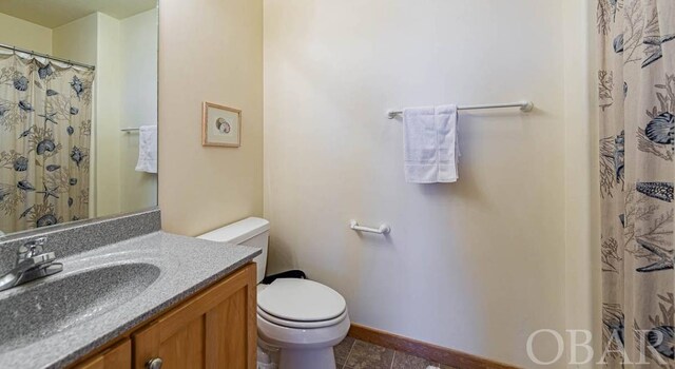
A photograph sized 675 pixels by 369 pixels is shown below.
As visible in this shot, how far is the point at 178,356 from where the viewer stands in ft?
2.31

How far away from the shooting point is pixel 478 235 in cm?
142

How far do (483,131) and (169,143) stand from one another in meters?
1.49

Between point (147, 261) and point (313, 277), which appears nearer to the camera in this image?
point (147, 261)

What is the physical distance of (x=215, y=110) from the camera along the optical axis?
1492 mm

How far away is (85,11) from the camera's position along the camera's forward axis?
100 centimetres

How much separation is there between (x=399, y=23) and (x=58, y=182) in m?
1.66

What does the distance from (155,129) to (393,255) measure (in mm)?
1341

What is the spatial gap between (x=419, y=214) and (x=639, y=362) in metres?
0.91

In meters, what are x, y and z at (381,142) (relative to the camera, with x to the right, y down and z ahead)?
(0.25, -0.24, 1.59)

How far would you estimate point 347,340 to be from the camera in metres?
1.73

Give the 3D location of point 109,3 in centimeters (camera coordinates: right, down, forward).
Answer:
(-87, -69, 107)

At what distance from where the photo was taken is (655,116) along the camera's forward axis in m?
0.68

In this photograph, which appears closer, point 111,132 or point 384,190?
point 111,132

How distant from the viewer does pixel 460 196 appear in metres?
1.45

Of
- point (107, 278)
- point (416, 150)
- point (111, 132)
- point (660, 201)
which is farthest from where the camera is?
point (416, 150)

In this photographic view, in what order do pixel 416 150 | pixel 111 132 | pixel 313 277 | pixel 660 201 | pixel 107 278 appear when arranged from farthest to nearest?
pixel 313 277 > pixel 416 150 > pixel 111 132 > pixel 107 278 > pixel 660 201

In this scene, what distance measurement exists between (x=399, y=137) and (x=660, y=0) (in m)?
1.00

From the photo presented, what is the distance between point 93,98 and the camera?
1.04 metres

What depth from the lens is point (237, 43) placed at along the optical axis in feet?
5.41

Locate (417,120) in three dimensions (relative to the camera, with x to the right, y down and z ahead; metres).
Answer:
(0.40, -0.32, 1.43)

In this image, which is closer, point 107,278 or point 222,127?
point 107,278

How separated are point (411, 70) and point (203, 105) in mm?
1107
